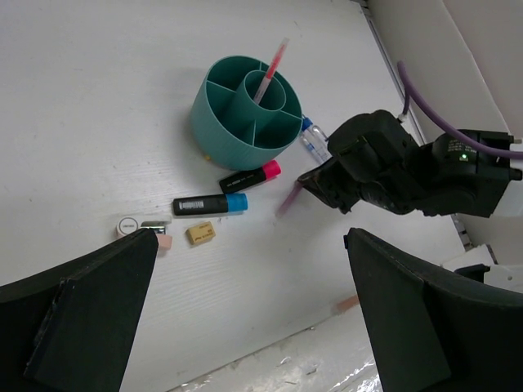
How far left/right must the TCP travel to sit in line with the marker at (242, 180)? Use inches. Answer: Approximately 1.0 in left.
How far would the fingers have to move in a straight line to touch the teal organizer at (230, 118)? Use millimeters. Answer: I'd put it at 319 mm.
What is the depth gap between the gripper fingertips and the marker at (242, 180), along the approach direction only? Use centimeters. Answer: 24.1 cm in the pointing direction.
